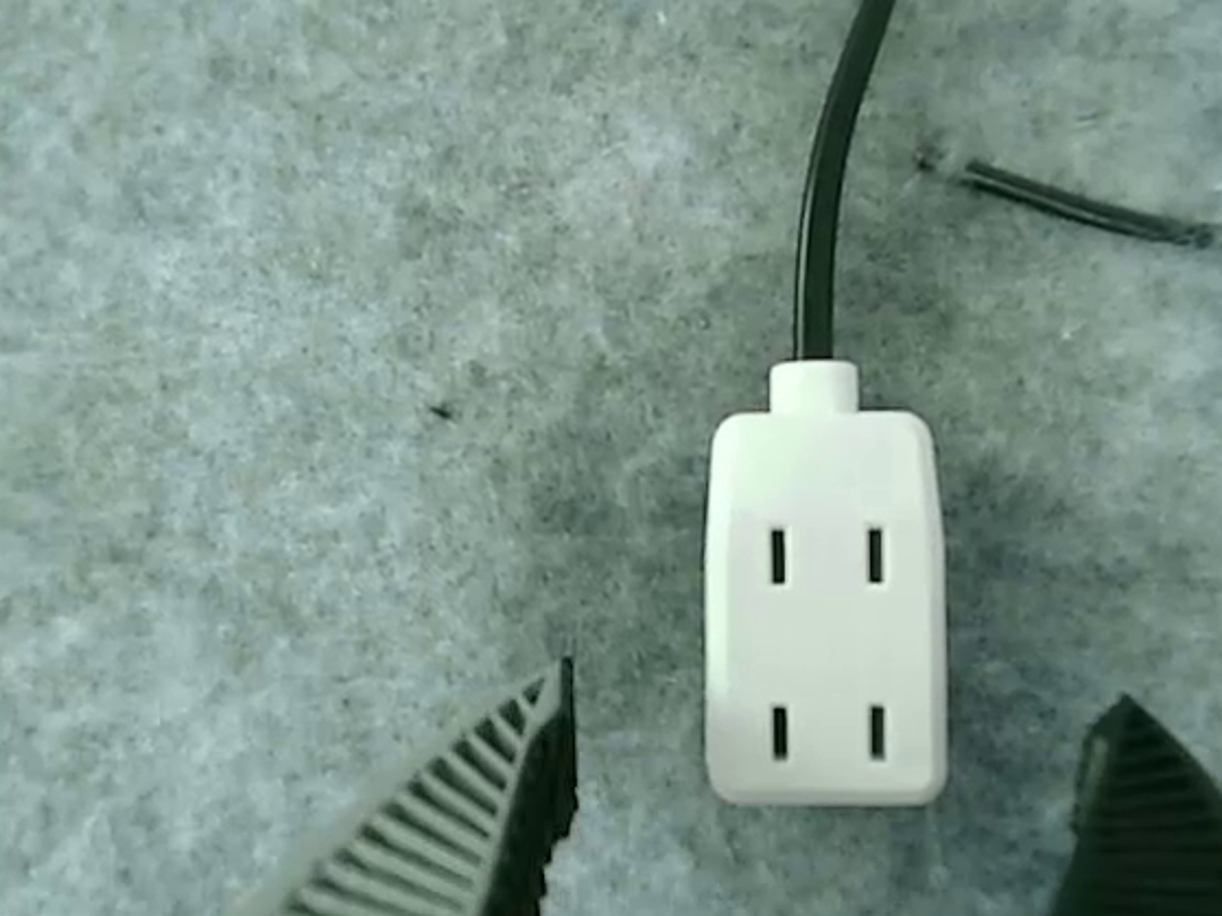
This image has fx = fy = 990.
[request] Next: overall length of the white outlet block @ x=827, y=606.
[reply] 52 mm
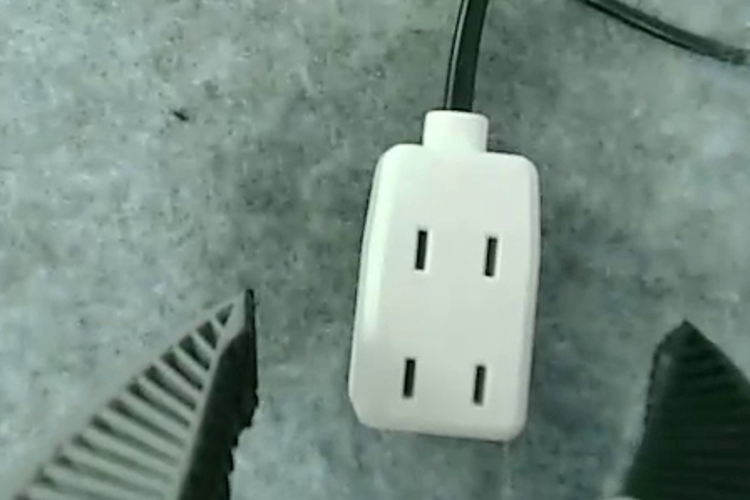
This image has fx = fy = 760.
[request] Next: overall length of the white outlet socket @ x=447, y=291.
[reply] 53 mm
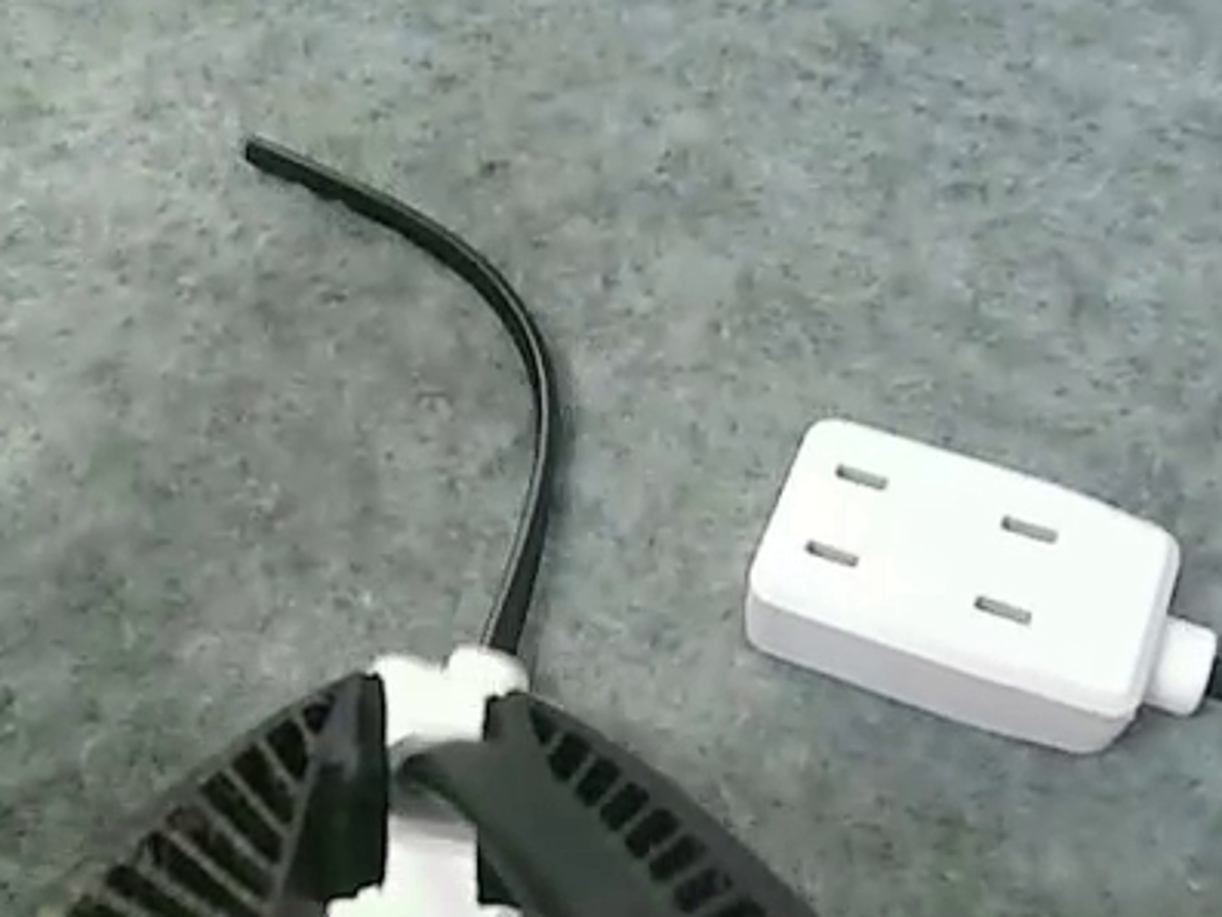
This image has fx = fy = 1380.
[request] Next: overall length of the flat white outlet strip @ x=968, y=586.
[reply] 57 mm
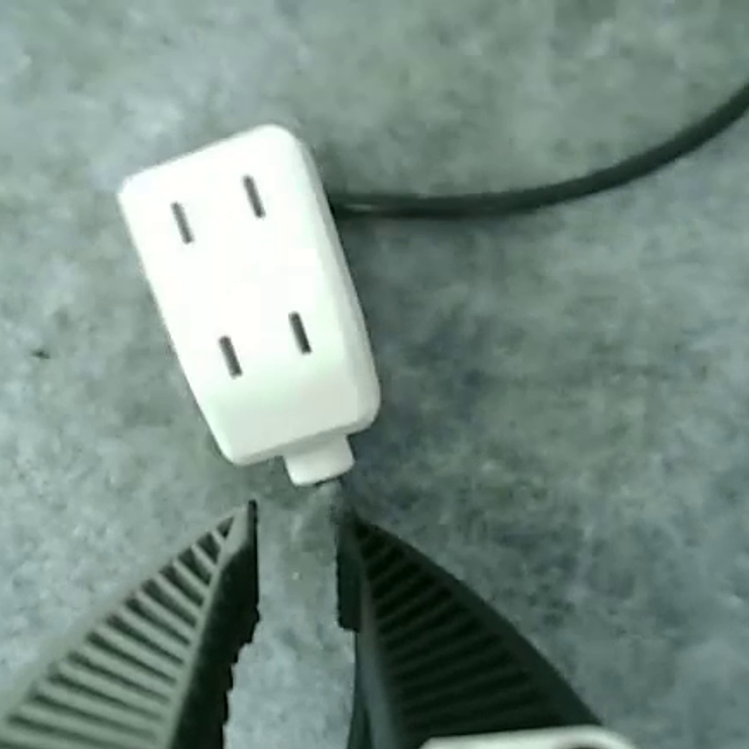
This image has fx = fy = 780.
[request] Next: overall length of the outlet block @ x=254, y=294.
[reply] 58 mm
